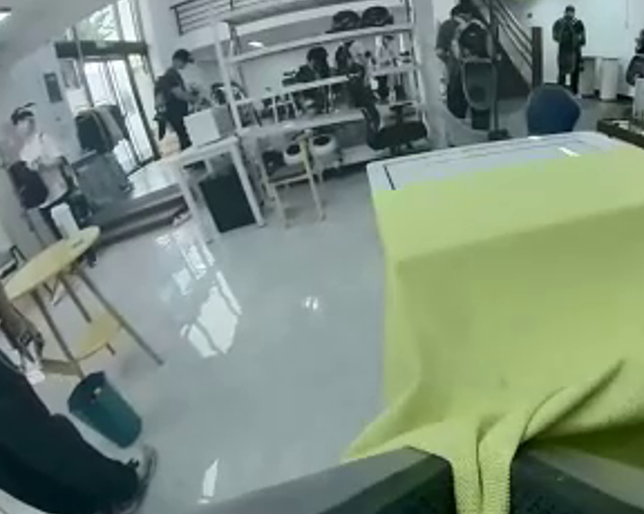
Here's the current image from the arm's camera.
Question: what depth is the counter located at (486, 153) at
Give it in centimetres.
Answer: 98.3

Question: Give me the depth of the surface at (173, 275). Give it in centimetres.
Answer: 321.1

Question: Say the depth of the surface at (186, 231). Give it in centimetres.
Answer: 412.9

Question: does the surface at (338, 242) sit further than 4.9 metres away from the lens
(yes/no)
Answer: No.

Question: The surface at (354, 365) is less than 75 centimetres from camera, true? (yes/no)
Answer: No.

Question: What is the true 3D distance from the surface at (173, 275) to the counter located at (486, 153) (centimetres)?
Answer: 292.8

